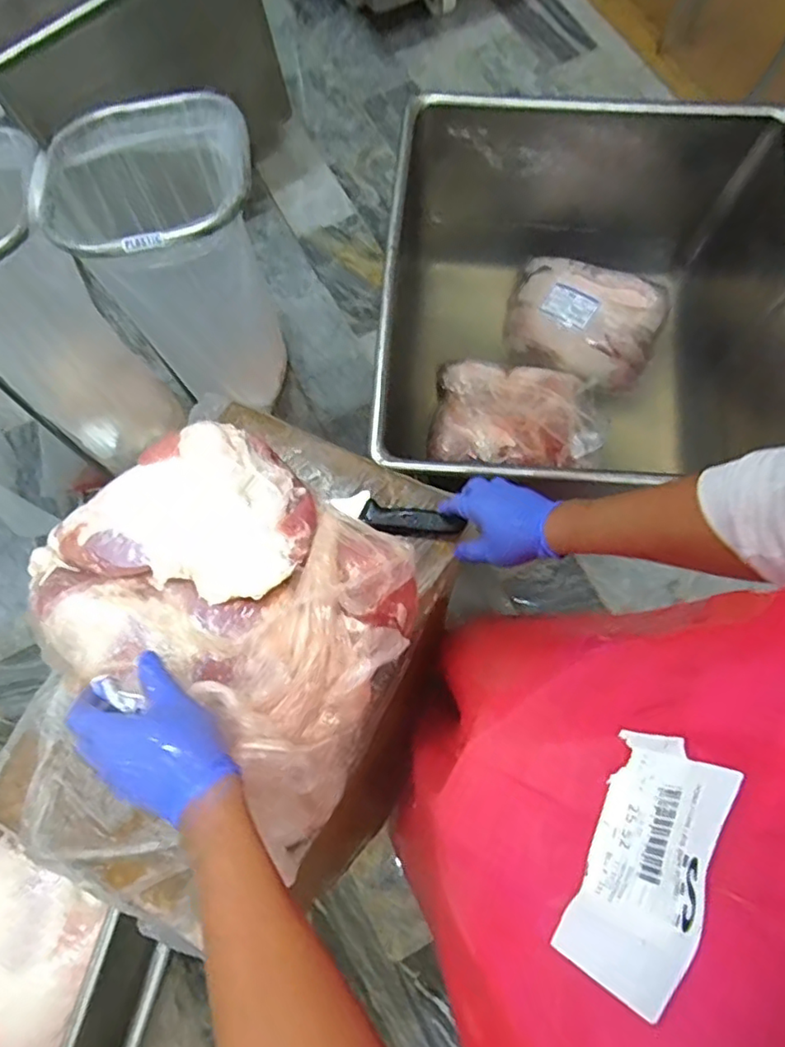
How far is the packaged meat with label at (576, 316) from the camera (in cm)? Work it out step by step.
Edge pixels: (510, 296), (654, 345)
True size ~ 32.0 cm
Size in the image = sqrt((654 - 510)**2 + (345 - 296)**2) = 152 px
Focal length ~ 610 px
Distance from the camera = focal length * true size / size in the image = 610 * 32.0 / 152 = 128.4 cm
